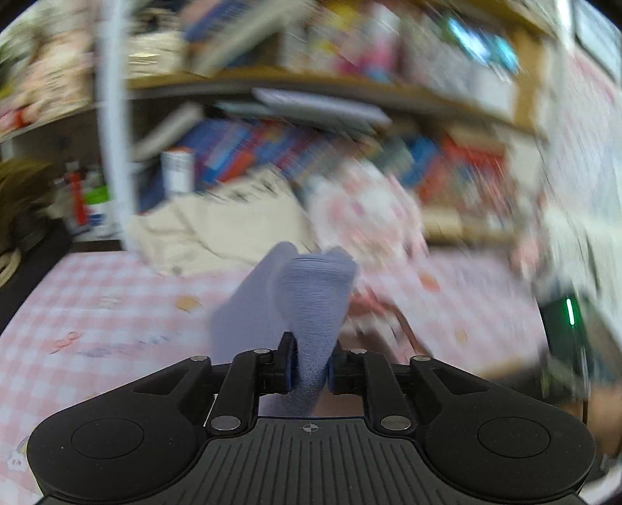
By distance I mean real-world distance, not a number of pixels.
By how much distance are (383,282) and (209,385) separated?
0.42m

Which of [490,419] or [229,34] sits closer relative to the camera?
[490,419]

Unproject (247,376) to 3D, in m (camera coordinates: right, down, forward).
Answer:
(-0.019, 0.032, 0.082)

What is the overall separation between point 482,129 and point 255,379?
2.437ft

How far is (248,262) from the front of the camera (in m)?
0.49

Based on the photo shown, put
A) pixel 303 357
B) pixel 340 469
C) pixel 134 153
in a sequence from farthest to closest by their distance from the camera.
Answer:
1. pixel 134 153
2. pixel 303 357
3. pixel 340 469

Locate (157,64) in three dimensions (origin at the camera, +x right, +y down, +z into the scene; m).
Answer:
(-0.263, -0.347, 0.351)

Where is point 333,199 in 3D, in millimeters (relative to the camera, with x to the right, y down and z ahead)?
(36, -113, 469)

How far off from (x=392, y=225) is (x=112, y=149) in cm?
51.4

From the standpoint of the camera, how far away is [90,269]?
43.7 cm

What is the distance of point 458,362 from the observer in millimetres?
329

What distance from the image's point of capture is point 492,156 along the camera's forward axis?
23.18 inches

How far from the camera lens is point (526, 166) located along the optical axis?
56.7 centimetres

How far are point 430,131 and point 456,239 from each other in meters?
0.27

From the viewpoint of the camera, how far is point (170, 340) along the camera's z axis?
32.9 cm

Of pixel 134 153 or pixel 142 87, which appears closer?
pixel 142 87

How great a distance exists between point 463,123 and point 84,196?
0.87m

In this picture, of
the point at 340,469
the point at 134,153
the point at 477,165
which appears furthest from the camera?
the point at 477,165

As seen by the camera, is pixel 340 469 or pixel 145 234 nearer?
pixel 340 469

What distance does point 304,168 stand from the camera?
55.9 cm

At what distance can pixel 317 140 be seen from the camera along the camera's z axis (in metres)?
0.53

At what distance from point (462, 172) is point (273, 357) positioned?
0.66 metres

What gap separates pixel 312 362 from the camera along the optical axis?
0.399 ft
